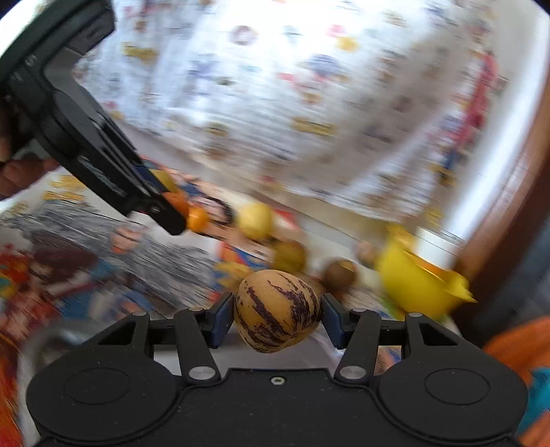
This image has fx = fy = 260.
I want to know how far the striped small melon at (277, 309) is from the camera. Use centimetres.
~12.1 cm
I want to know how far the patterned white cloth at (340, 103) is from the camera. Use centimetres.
~34.0 cm
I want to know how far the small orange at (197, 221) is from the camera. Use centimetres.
~31.5 cm
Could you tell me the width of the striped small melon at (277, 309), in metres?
~0.044 m
